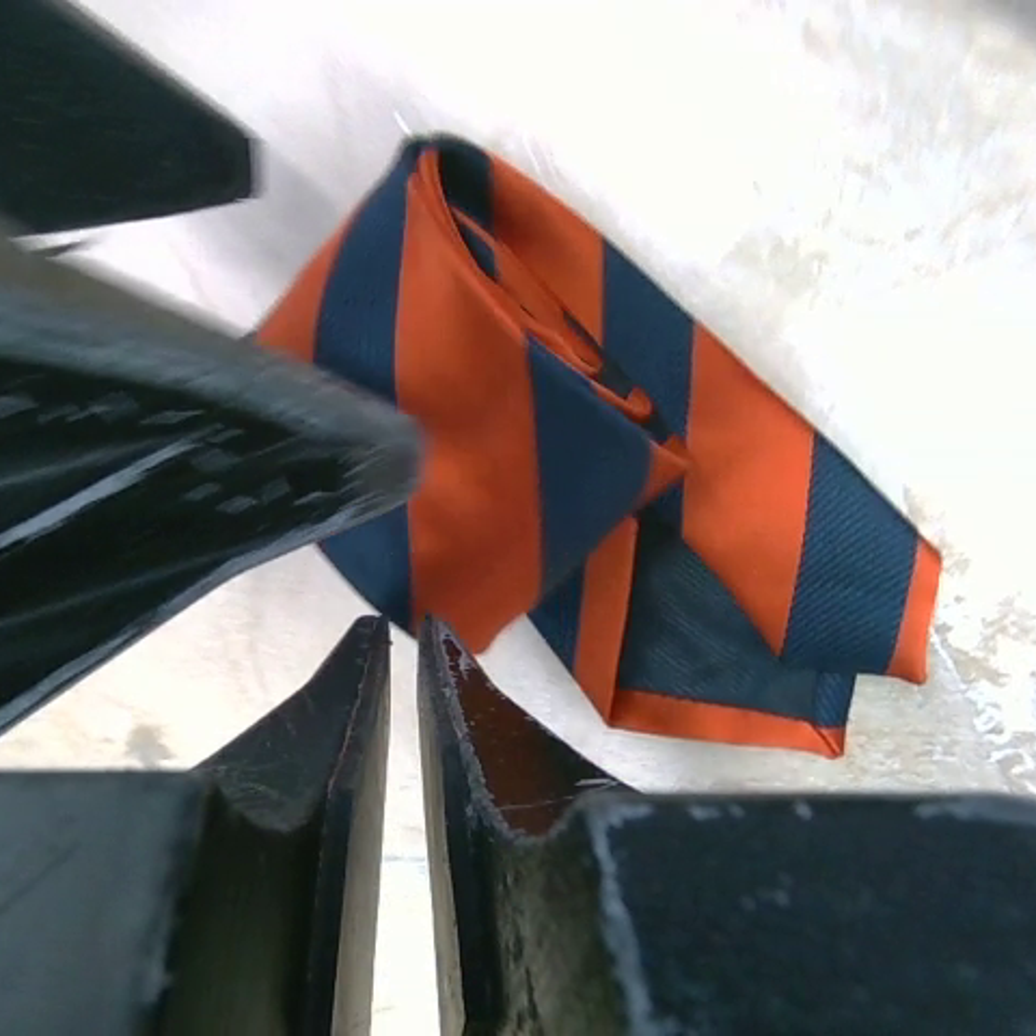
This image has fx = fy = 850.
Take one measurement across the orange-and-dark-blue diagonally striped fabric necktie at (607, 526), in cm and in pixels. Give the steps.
True size: about 14.1 cm
Edges: (309, 262), (843, 736)
Size in pixels = sqrt((843 - 309)^2 + (736 - 262)^2) = 714 px
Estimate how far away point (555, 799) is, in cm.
7.2
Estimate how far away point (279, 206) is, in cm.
21.3
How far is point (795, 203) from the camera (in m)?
0.168
